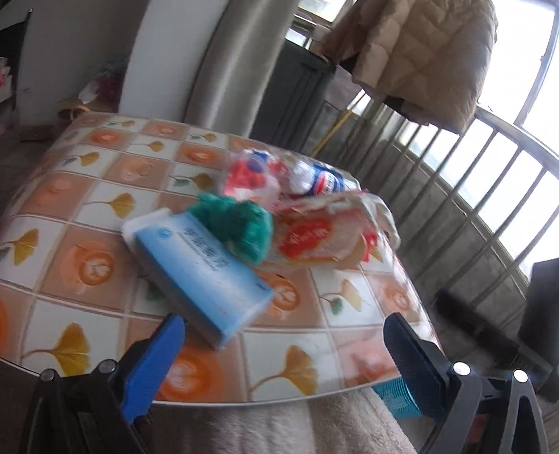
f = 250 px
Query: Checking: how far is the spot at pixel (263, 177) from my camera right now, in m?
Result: 0.34 m
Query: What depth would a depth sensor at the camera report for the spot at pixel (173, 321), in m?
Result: 0.09 m
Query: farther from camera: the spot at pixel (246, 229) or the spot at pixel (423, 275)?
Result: the spot at pixel (423, 275)
